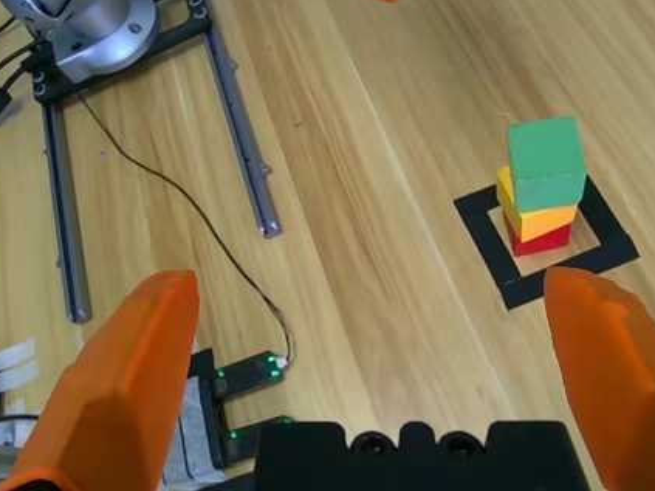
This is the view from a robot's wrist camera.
How wide is the green cube near 545,146, so I know how far to open the claw (millimeters)? Number only.

41

How far from the camera would you say the yellow cube near 536,223 is (millimeters)? Number only.

397

